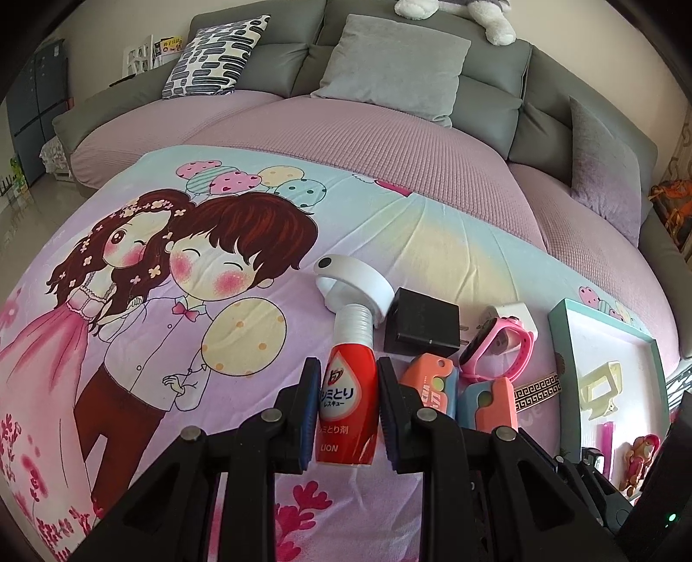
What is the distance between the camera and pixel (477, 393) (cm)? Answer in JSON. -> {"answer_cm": 15.1}
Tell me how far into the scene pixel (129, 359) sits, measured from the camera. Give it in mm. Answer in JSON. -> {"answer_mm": 150}
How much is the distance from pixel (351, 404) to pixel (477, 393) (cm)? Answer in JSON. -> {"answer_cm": 10.3}
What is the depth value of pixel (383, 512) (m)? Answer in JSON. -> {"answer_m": 0.123}
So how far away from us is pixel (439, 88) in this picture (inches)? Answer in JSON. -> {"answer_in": 20.9}
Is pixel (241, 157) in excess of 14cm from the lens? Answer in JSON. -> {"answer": true}
